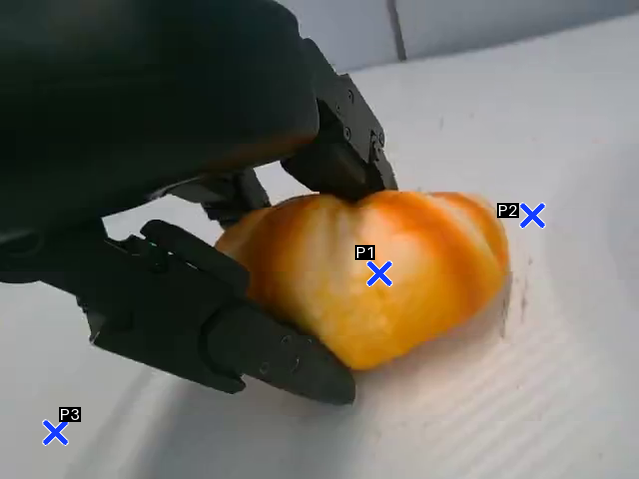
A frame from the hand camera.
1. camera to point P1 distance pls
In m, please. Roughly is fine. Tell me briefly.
Roughly 0.12 m.
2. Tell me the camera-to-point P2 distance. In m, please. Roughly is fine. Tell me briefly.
Depth: 0.19 m.
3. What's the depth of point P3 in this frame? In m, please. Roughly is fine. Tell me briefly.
Approximately 0.17 m.
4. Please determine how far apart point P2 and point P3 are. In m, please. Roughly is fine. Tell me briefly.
0.24 m or so.
